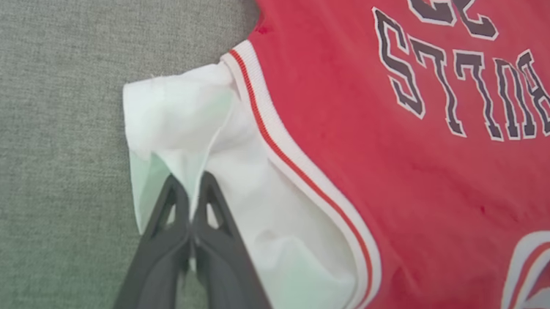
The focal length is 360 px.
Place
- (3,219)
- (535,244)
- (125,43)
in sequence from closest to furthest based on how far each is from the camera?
1. (3,219)
2. (125,43)
3. (535,244)

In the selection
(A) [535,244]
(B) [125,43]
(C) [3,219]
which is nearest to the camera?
(C) [3,219]

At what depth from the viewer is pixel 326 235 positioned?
153 millimetres

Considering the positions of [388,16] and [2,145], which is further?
[388,16]

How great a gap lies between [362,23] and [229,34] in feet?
0.28

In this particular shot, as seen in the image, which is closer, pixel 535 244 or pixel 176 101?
pixel 176 101

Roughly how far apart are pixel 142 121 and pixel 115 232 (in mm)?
44

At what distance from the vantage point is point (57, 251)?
0.12m

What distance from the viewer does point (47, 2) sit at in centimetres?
13.8

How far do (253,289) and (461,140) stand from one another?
19.4 centimetres

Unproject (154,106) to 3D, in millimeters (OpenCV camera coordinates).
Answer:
(-47, -19, 135)

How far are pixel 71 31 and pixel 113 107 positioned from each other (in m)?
0.04

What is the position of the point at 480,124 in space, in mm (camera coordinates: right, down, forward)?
(122, -19, 243)

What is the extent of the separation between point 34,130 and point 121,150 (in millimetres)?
35

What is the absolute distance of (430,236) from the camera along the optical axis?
0.18m

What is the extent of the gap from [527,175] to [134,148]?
231 millimetres

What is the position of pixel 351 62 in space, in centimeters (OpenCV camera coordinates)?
(3.9, -4.8, 19.5)

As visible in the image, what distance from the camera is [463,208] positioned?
205mm

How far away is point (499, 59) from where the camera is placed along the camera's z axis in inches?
10.98

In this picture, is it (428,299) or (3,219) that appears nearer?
(3,219)

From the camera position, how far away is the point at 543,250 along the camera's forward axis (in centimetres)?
21.3

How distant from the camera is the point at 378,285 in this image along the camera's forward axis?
156mm

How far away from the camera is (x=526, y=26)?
1.032 feet
